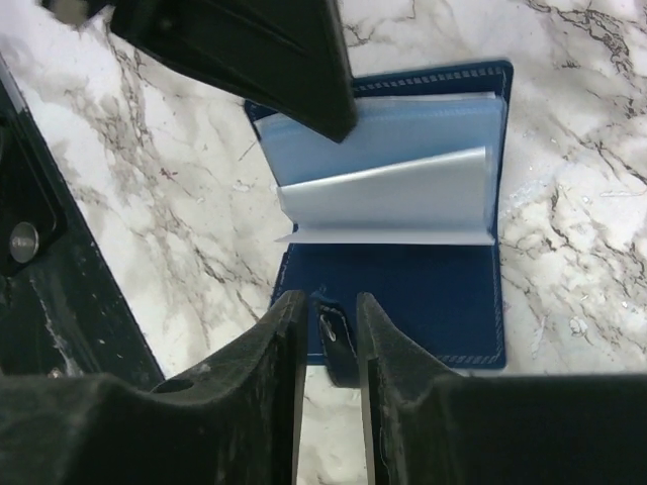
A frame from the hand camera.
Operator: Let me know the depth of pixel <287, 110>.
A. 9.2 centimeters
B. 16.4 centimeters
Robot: B
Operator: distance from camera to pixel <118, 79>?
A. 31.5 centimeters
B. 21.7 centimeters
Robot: A
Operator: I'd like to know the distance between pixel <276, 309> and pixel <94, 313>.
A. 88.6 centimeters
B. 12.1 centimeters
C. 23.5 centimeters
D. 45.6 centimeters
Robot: C
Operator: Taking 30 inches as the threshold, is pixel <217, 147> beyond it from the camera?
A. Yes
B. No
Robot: B
